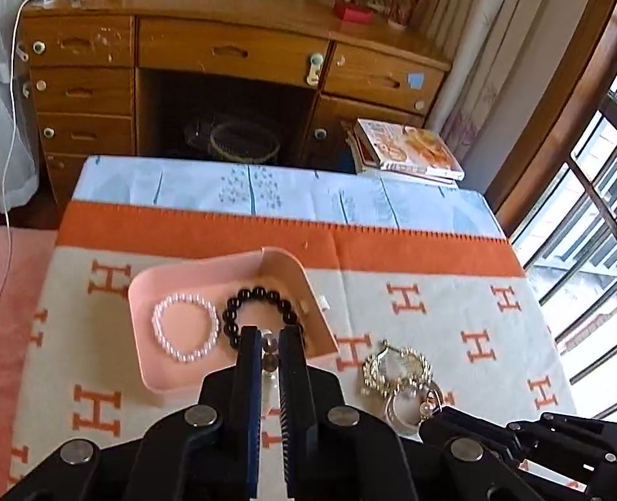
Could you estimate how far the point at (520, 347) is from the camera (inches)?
about 18.8 in

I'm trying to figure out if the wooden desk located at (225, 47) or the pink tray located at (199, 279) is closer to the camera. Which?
the pink tray

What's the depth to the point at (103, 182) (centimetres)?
about 47.6 cm

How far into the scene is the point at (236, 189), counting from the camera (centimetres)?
about 53.2 cm

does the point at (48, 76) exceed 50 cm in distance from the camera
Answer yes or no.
yes

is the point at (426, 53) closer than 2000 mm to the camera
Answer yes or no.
yes

